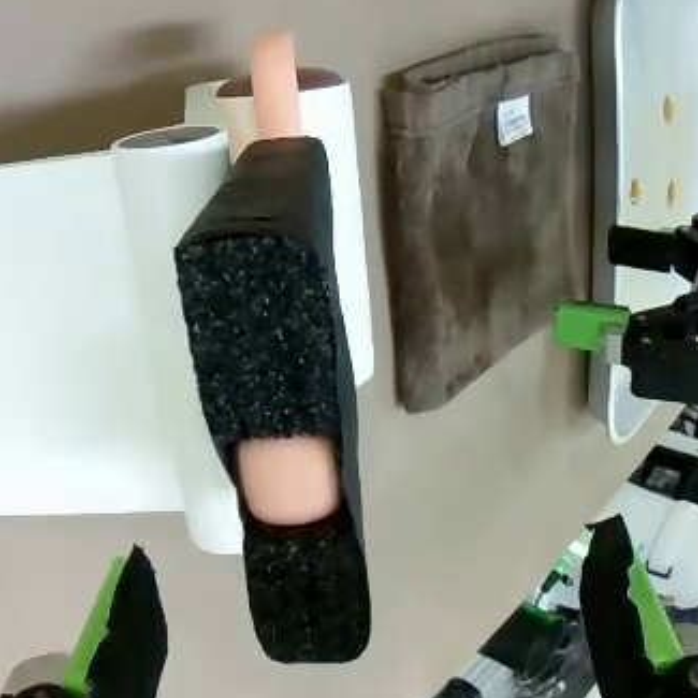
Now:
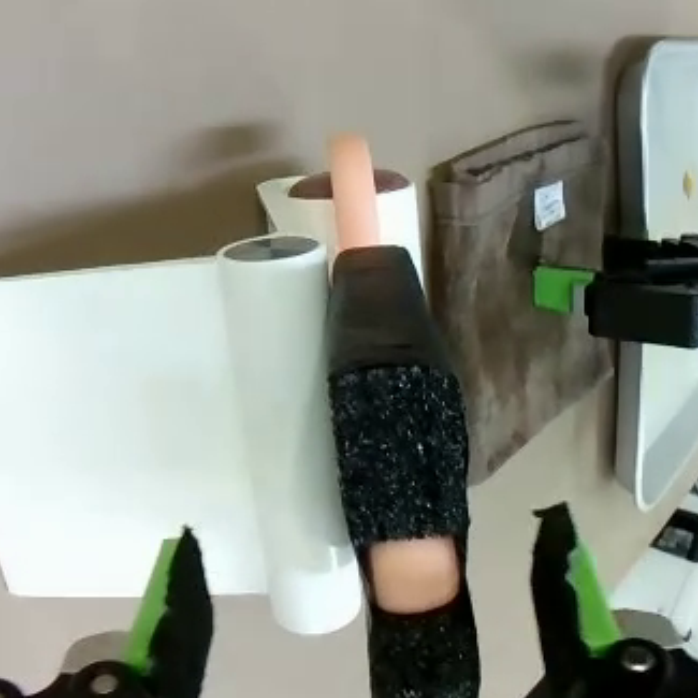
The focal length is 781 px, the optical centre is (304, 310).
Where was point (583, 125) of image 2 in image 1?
[552, 40]
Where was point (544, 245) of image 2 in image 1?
[510, 163]
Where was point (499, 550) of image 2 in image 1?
[463, 479]
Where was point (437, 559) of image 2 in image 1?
[311, 463]
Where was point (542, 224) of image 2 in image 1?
[506, 139]
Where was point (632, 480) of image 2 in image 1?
[605, 411]
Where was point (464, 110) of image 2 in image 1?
[420, 19]
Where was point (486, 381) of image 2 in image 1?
[444, 301]
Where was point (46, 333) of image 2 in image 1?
out of view
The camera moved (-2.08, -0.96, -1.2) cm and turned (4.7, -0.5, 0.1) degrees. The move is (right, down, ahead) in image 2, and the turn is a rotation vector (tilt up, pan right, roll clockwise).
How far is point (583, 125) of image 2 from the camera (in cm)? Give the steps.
Same point in image 1: (552, 40)
Lens distortion: too large to triangulate
Estimated depth ~ 43.7 cm
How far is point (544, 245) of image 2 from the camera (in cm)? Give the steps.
Same point in image 1: (510, 163)
Lens distortion: too large to triangulate
Estimated depth ~ 41.3 cm
